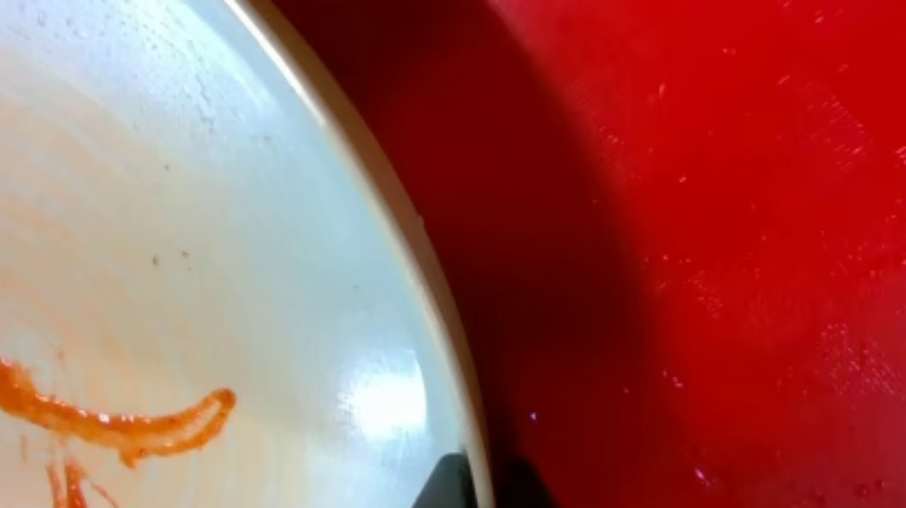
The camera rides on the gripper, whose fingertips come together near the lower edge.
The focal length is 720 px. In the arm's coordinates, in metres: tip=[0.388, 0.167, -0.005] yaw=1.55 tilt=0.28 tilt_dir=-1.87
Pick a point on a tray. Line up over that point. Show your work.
Tray: pixel (849, 160)
Going straight down, the gripper lands at: (491, 472)
Error right in the picture ≈ 0.037 m
Error up in the picture ≈ 0.047 m
Picture right, in the arm's axes = (cos(yaw), sin(yaw)) = (cos(1.55), sin(1.55)) = (0.021, 1.000)
Picture up, in the arm's axes = (-sin(yaw), cos(yaw)) = (-1.000, 0.021)
Move = error right × picture right + error up × picture up = 0.037 × (0.021, 1.000) + 0.047 × (-1.000, 0.021) = (-0.046, 0.038) m
New position = tip + move = (0.388, 0.167) + (-0.046, 0.038) = (0.342, 0.205) m
Length of the move = √((-0.046)² + 0.038²) = 0.060 m
Lined up before the move (within 0.02 m)? 0.060 ≥ 0.02, so no
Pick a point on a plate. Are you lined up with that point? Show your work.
Plate: pixel (47, 227)
Going straight down, the gripper lands at: (491, 472)
Error right in the picture ≈ -0.067 m
Error up in the picture ≈ 0.029 m
Picture right, in the arm's axes = (cos(yaw), sin(yaw)) = (cos(1.55), sin(1.55)) = (0.021, 1.000)
Picture up, in the arm's axes = (-sin(yaw), cos(yaw)) = (-1.000, 0.021)
Move = error right × picture right + error up × picture up = -0.067 × (0.021, 1.000) + 0.029 × (-1.000, 0.021) = (-0.030, -0.066) m
New position = tip + move = (0.388, 0.167) + (-0.030, -0.066) = (0.358, 0.101) m
Length of the move = √((-0.030)² + (-0.066)²) = 0.072 m
Lined up (within 0.02 m)? 0.072 ≥ 0.02, so no
